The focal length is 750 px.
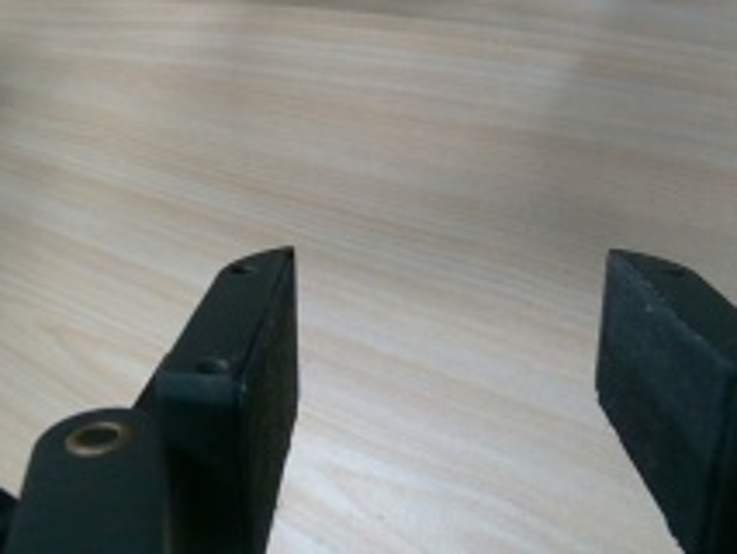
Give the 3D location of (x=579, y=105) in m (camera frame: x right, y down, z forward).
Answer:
(0.065, -0.053, 0.230)

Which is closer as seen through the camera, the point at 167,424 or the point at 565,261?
the point at 167,424

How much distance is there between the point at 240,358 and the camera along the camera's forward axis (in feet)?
0.243

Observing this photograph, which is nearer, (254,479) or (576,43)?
(254,479)

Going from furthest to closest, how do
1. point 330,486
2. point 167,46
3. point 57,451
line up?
point 167,46
point 330,486
point 57,451

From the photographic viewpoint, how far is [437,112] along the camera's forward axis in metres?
0.254

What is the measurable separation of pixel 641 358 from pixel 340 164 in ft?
0.625

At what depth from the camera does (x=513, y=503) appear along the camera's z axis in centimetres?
21.8

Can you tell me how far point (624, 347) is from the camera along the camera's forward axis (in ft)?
0.315

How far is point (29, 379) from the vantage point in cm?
32.1

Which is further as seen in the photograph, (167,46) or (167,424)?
(167,46)

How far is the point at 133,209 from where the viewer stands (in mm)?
312

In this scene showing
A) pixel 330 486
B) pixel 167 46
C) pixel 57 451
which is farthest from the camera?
pixel 167 46

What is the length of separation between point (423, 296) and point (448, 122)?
5.9 cm

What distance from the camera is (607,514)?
206mm

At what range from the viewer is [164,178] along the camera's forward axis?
0.308 meters

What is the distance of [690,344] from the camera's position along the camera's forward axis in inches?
3.04

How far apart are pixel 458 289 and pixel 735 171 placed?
8.7cm

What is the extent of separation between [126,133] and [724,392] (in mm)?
296

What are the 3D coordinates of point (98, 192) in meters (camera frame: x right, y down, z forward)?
(-0.115, -0.037, 0.324)

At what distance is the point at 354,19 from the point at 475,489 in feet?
0.562

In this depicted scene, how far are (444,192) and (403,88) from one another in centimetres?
4.3

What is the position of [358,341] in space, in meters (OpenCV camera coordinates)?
(-0.003, 0.021, 0.252)
